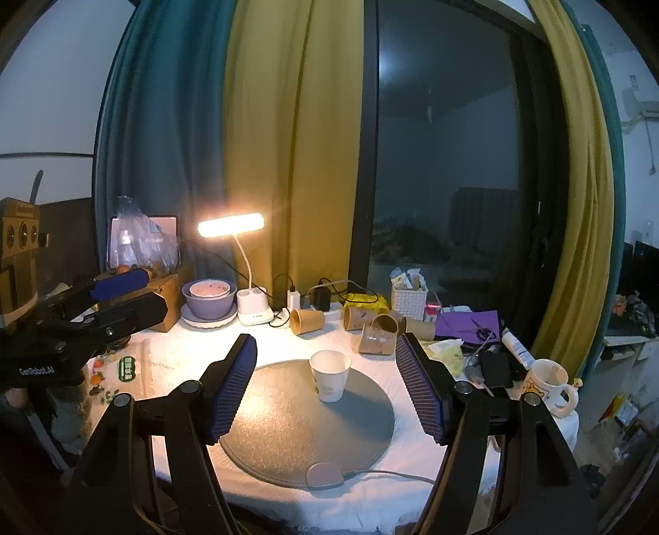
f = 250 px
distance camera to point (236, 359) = 9.3 centimeters
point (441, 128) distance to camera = 74.4 centimeters
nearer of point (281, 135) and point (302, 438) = Point (302, 438)
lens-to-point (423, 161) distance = 77.1 centimeters
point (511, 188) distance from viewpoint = 88.7 centimeters
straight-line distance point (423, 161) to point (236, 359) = 87.2 centimeters
